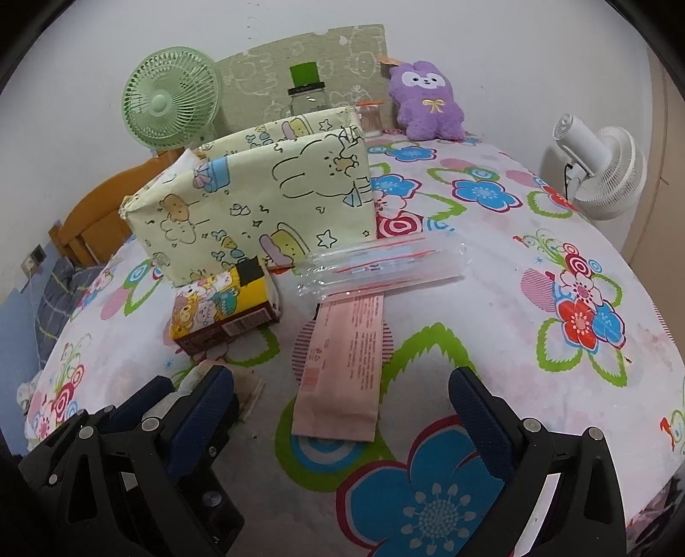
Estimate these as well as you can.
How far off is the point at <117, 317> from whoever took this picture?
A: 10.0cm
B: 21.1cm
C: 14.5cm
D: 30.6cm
B

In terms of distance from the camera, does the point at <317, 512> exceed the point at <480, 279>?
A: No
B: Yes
A

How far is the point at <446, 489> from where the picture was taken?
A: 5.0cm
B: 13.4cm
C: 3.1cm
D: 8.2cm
D

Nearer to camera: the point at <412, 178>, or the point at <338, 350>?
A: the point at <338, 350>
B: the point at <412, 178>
A

